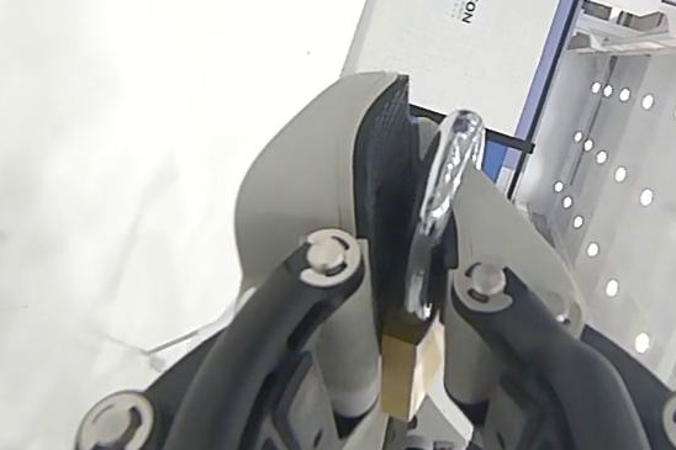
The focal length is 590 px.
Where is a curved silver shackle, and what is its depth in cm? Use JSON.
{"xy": [461, 137], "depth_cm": 12.4}
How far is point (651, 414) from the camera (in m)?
0.075
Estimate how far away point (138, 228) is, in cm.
33.0
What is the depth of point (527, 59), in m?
2.895
